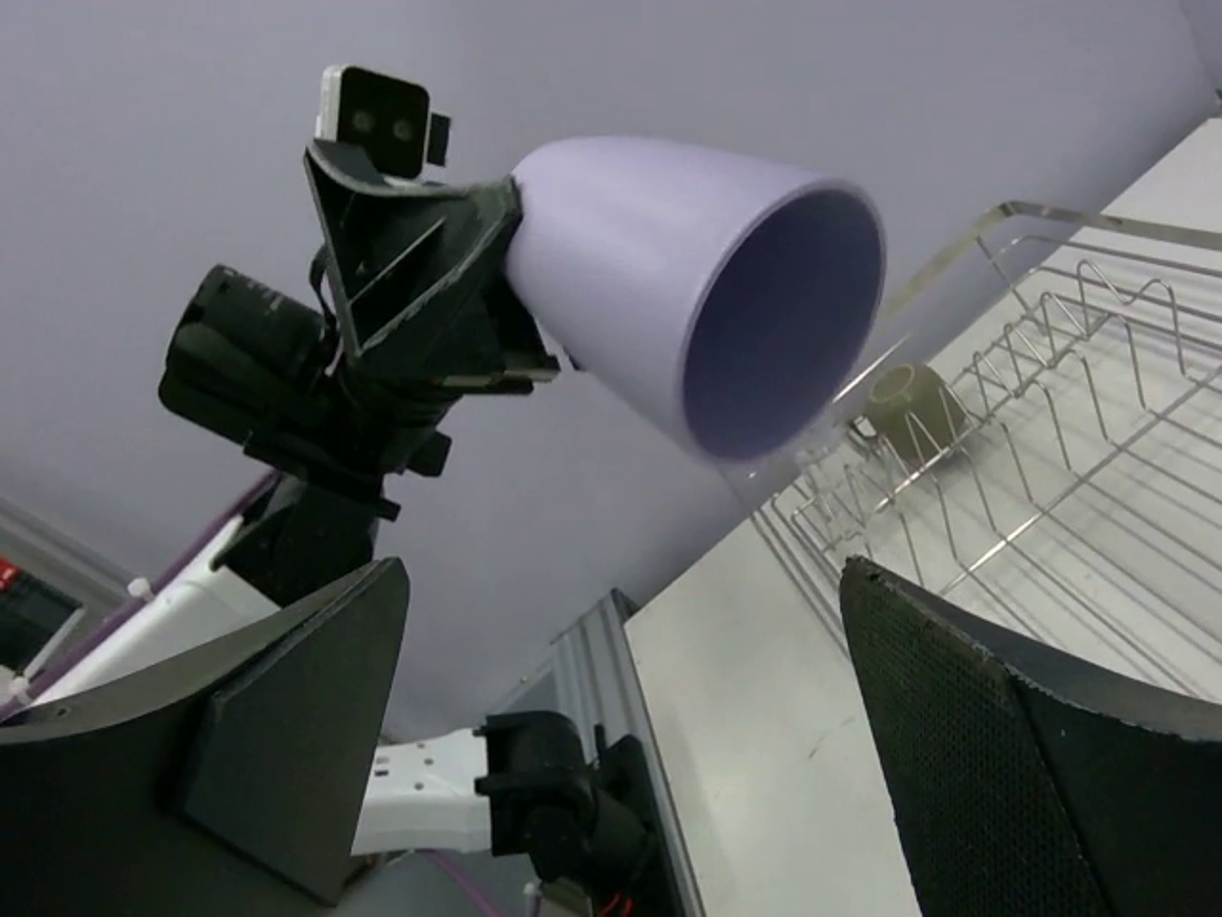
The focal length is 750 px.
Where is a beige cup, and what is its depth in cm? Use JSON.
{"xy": [913, 411], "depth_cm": 56.1}
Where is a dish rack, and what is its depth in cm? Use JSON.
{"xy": [1066, 516], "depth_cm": 48.6}
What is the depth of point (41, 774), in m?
0.057
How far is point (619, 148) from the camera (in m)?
0.216
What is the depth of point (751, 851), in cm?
49.2
